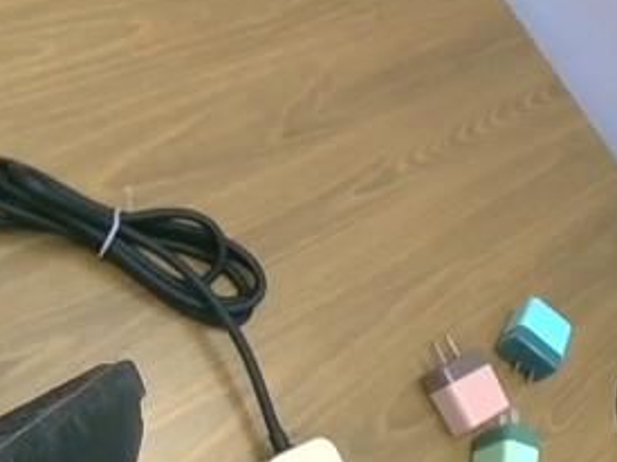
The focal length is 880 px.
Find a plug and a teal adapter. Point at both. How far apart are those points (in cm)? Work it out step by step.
Plug: at (465, 389), depth ≈ 55.9 cm
Teal adapter: at (535, 337), depth ≈ 61.1 cm
Gap across the image ≈ 5.9 cm
Depth gap = 61.1 − 55.9 = 5.2 cm
Straight-line distance = √(gap across the image² + depth gap²) = √(5.9² + 5.2²) = 7.9 cm
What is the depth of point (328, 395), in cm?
53.6
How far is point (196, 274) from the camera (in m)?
0.499
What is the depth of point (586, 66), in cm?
81.7
